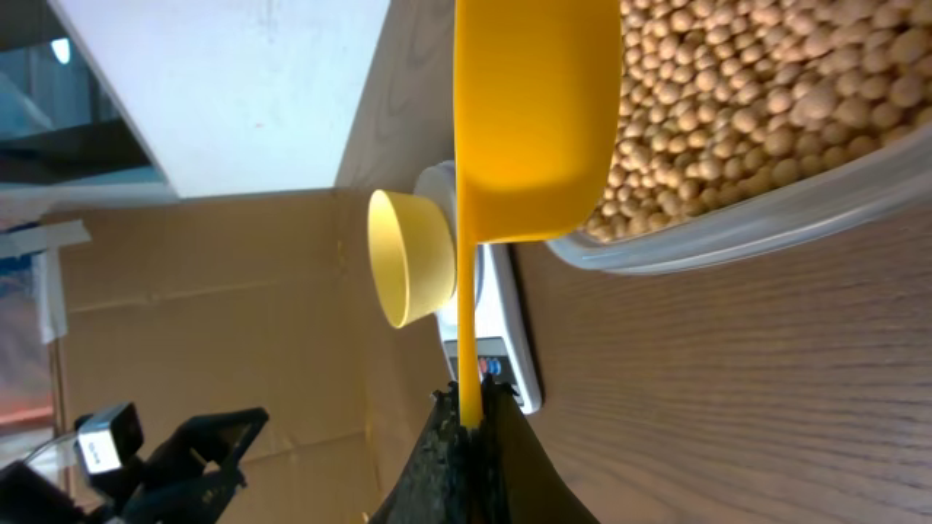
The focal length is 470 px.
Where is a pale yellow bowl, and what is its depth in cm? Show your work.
Pixel: (412, 255)
Opposite edges: (399, 194), (424, 315)
Apparent span = √((424 - 399)² + (315 - 194)²) = 124 px
True span ≈ 9.9 cm
Distance = focal length · true span / apparent span = 470 · 9.9 / 124 = 37.5 cm
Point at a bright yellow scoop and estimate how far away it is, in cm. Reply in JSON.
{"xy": [539, 45], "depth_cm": 9.0}
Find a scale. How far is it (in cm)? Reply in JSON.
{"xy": [503, 348], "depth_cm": 36.3}
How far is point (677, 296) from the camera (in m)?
0.23
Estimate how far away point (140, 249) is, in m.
1.03
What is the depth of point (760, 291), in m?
0.19
